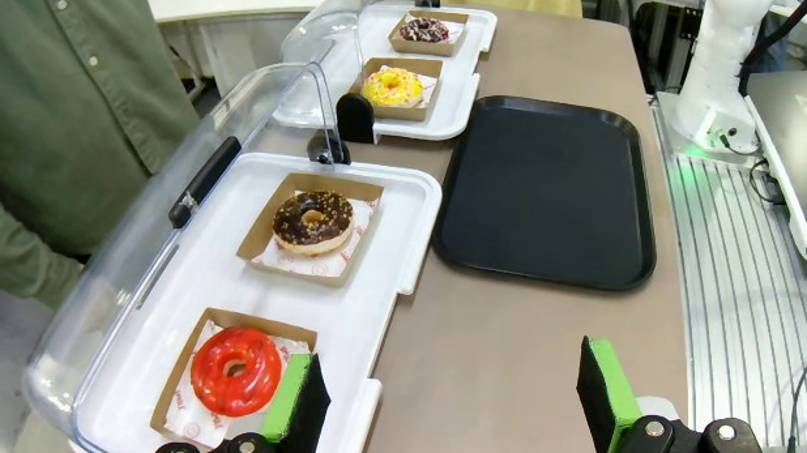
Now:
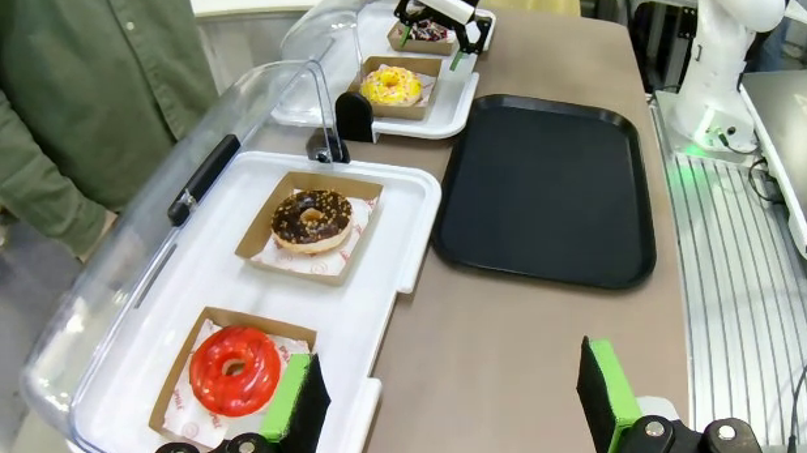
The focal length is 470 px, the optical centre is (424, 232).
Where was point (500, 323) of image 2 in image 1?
[500, 324]
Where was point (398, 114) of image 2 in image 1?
[399, 115]
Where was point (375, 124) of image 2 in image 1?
[376, 126]
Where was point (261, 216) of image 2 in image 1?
[262, 217]
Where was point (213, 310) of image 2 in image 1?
[215, 310]
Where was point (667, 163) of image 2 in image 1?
[668, 164]
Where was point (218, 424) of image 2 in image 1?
[219, 425]
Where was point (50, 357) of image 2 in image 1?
[52, 357]
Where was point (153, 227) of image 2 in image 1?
[155, 229]
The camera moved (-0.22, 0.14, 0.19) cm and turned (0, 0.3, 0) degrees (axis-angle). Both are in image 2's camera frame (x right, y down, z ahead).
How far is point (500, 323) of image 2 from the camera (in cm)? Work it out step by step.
Match in image 1: (500, 324)
Lens distortion: small
Corrected for the turn = (500, 324) rotated by (0, -0.3, 0) degrees = (497, 324)
Disparity in x = 497 − 500 = -3 px, too small to triangulate
Estimated depth ≈ 46.4 cm
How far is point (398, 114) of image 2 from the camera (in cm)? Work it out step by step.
Match in image 1: (399, 115)
Lens distortion: small
Corrected for the turn = (399, 115) rotated by (0, -0.3, 0) degrees = (397, 115)
Disparity in x = 397 − 398 = -1 px, too small to triangulate
Estimated depth ≈ 69.0 cm
